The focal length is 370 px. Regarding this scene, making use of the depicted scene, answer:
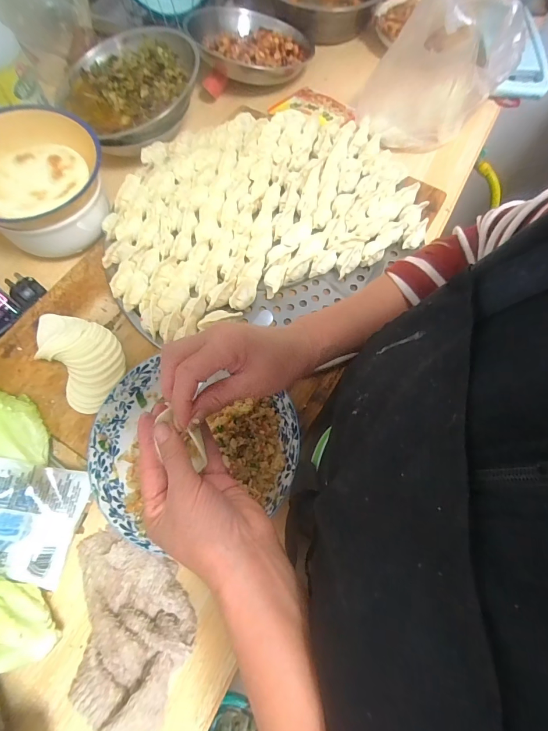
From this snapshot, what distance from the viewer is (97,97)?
56.8cm

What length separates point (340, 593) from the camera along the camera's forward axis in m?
0.188

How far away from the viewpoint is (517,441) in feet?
0.443

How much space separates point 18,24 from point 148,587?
0.827 meters

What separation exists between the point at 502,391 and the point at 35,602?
416 millimetres

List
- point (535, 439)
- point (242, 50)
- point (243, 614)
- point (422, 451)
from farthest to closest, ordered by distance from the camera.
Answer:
point (242, 50) > point (243, 614) > point (422, 451) > point (535, 439)

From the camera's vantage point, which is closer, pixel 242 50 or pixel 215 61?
pixel 215 61

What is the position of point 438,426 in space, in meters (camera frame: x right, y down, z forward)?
(0.076, 0.028, 0.168)

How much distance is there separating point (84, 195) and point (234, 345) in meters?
0.350

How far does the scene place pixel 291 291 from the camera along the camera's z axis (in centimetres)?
46.4

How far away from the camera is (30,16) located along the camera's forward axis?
56.2 centimetres

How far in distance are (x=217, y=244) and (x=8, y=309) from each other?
0.909 ft

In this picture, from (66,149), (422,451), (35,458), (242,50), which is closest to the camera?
(422,451)

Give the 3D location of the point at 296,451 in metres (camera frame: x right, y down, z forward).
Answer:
(0.022, 0.084, 0.355)

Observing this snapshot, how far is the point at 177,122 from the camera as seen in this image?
0.527 meters

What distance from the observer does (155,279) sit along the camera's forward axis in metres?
0.442

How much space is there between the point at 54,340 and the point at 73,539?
0.210 metres

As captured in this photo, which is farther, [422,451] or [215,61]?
[215,61]

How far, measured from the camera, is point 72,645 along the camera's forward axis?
1.131ft

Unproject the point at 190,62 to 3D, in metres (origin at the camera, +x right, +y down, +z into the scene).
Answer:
(-0.131, -0.475, 0.573)

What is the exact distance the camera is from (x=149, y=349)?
43.6 centimetres

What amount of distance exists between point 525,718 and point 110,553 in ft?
1.153

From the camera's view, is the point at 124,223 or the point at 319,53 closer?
the point at 124,223
